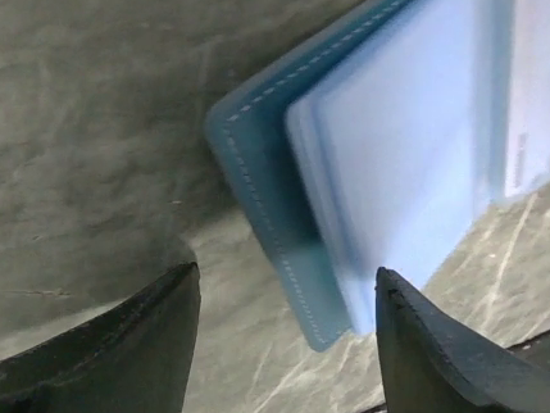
### Give me the range from the camera to the spot at (353, 362).
1. 47 cm
2. 23 cm
2

### Say which is more distant from the camera: the spot at (290, 394) or the spot at (522, 396).
1. the spot at (290, 394)
2. the spot at (522, 396)
1

### Estimate how far from the lens the spot at (0, 221) is.
1. 12 cm
2. 23 cm
1

### How far is the spot at (286, 48) from me, looking through this camera?
1. 13 cm
2. 22 cm
1

### Find the distance between the spot at (418, 78) and the camera.
1. 25 cm
2. 13 cm
2

### What is the Euclidean distance between the spot at (522, 396) and the spot at (0, 221)?
1. 10 cm
2. 6 cm
1

### How far into the scene is the spot at (332, 82), counting from the camera?
1. 11 cm
2. 6 cm
1

### what's the real distance the spot at (286, 48) to the spot at (353, 362)
1. 7 cm
2. 10 cm
3. 15 cm
3

